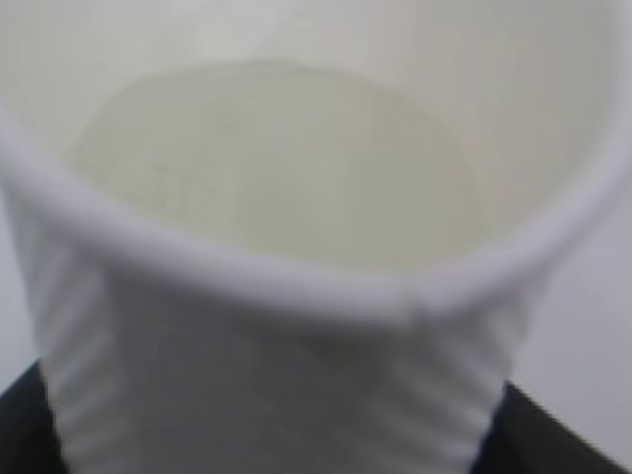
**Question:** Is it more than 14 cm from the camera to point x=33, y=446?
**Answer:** nope

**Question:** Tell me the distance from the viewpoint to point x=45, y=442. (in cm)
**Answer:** 9.5 cm

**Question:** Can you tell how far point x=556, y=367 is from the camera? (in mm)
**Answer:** 258 mm

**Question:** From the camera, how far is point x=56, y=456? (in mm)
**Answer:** 99 mm

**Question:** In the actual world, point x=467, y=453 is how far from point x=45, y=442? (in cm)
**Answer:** 5.4 cm

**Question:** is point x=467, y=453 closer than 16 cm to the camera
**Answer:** yep

